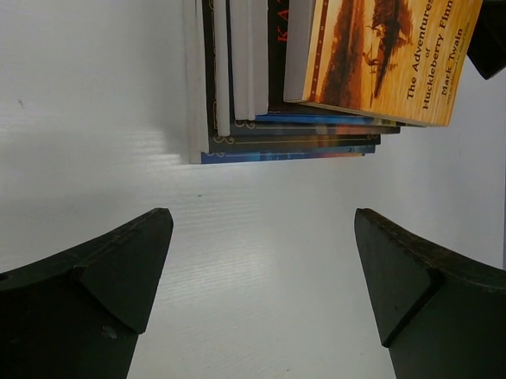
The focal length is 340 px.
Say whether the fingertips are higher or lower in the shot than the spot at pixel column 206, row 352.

In the shot, the fingertips appear higher than the spot at pixel column 206, row 352.

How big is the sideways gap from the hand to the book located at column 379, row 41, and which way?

Maybe 7.5 cm right.

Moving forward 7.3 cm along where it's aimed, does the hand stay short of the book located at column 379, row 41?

Yep

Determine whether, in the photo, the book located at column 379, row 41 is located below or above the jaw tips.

In the photo, the book located at column 379, row 41 is above the jaw tips.

